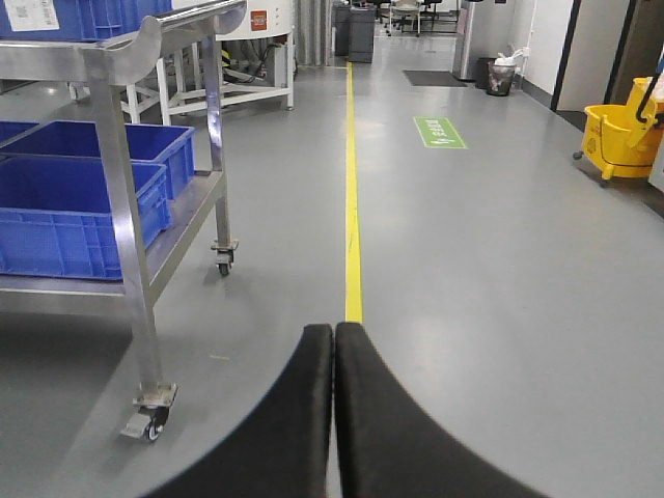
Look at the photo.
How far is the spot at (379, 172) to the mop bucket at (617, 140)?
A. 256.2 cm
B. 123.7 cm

B.

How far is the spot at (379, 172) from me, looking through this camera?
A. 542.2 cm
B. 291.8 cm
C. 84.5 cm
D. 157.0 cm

B.

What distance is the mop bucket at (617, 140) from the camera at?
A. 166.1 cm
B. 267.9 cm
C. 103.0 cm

B.

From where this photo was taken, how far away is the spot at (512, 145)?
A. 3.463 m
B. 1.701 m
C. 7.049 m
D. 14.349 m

A.

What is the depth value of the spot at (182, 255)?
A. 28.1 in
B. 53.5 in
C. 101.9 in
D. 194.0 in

B.

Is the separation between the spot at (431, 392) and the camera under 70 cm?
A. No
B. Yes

A.

